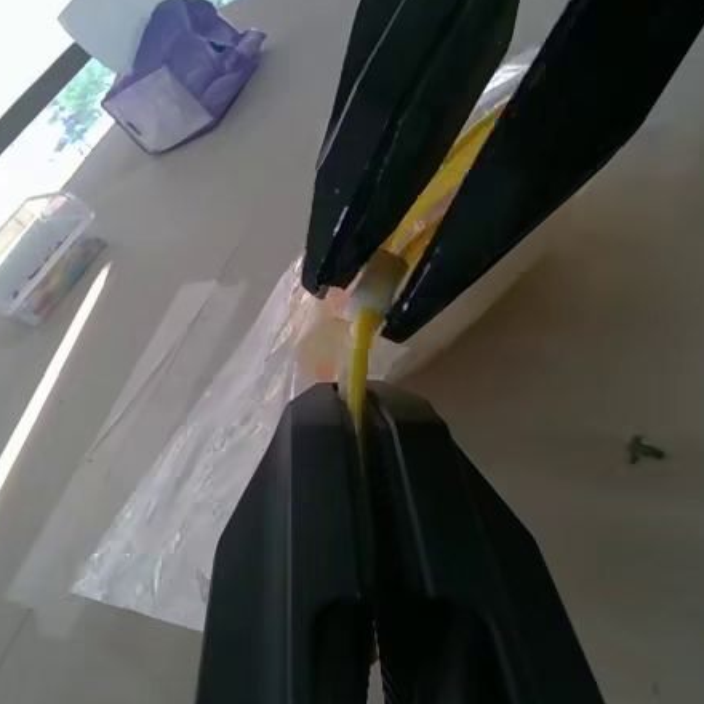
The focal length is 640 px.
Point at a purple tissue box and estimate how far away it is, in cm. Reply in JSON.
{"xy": [196, 61], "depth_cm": 47.9}
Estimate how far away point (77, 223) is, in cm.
50.8
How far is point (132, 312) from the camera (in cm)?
38.1
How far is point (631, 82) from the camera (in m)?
0.085
